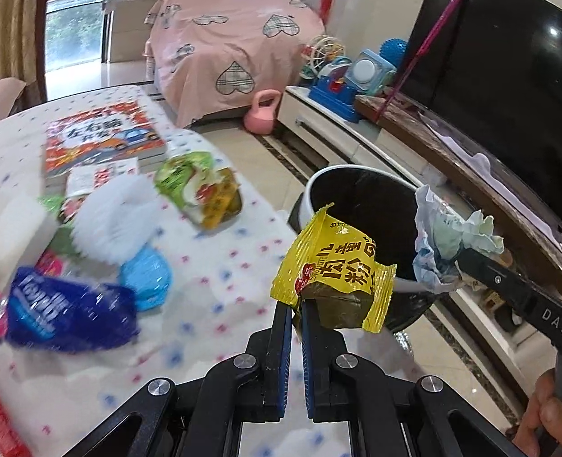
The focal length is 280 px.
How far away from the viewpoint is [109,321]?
14.7 cm

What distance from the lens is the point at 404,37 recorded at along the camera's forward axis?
3.499 ft

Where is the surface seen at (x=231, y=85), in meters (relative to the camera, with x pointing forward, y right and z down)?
(1.277, -0.259, -0.734)

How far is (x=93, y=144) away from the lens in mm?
284

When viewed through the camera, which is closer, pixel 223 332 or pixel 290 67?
pixel 223 332

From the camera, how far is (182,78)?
1167 mm

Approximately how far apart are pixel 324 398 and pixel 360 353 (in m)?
0.16

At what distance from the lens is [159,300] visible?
0.19m

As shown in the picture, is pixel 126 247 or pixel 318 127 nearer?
pixel 126 247

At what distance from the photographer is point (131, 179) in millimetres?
206

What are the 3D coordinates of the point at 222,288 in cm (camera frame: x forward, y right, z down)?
(22.6, -4.9, 4.9)

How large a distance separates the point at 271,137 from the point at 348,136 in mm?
565

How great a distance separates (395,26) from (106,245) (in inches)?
61.97

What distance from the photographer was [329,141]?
117.8 centimetres

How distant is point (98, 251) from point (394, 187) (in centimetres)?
37.0

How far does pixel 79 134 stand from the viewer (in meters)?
0.29

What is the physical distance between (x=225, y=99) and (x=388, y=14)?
1.01 meters

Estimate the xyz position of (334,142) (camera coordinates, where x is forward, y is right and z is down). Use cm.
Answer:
(115.2, 22.7, -37.2)

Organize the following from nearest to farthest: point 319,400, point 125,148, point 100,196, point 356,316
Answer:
point 319,400 < point 356,316 < point 100,196 < point 125,148

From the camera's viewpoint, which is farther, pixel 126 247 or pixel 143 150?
pixel 143 150

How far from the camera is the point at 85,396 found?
0.13 meters

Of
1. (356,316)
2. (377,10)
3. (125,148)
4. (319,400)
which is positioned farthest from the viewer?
(377,10)

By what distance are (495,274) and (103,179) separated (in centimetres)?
35.2
